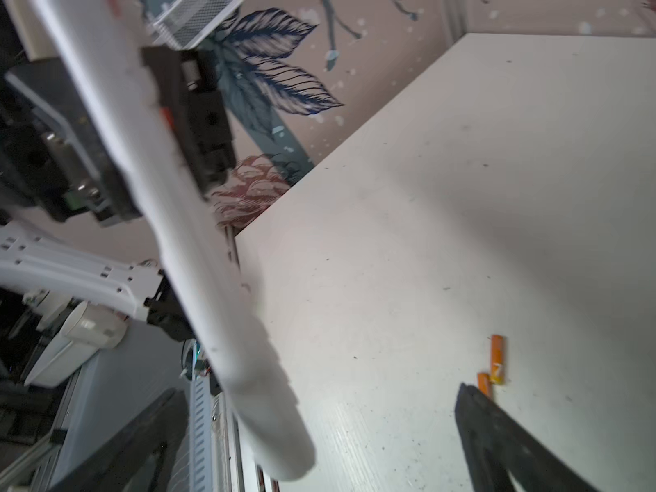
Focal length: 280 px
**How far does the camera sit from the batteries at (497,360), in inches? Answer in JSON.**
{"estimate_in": 10.6}

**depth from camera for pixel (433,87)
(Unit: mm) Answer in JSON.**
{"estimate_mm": 579}

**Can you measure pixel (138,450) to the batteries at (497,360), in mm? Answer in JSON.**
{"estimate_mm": 294}

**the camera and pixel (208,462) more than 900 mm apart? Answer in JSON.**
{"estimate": false}

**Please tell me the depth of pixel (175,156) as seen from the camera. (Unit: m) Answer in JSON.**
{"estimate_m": 0.082}

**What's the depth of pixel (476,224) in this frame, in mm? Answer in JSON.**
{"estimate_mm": 363}

